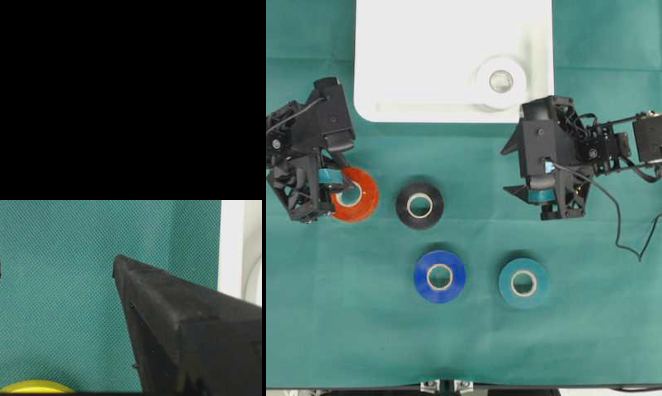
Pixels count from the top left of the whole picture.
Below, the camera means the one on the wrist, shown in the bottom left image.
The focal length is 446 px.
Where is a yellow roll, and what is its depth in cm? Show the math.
Position in the image: (35, 386)
Endpoints: (3, 386), (67, 386)
Size in pixels = 67 − 3 = 64 px
True size ≈ 3.3 cm
Distance from the camera = focal length × true size ÷ size in pixels = 446 × 3.3 ÷ 64 = 23.0 cm
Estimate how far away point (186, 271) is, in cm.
24.6
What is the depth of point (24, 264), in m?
0.241
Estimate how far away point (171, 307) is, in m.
0.101
